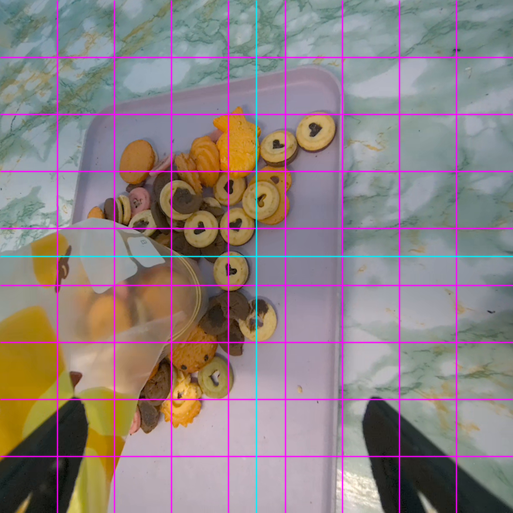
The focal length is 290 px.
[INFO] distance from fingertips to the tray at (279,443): 145 mm
